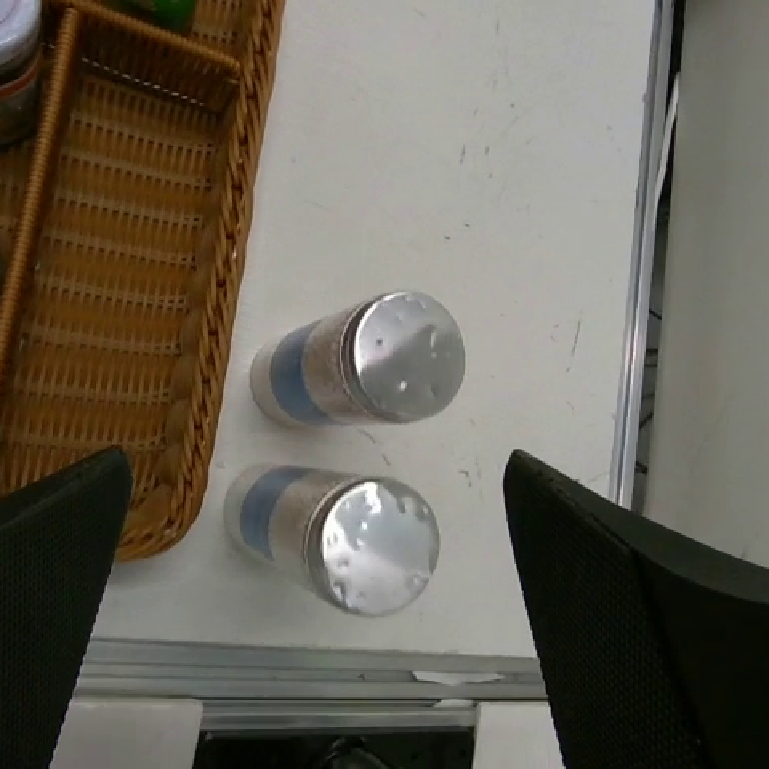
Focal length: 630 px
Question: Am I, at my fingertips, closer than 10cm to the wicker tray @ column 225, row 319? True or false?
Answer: false

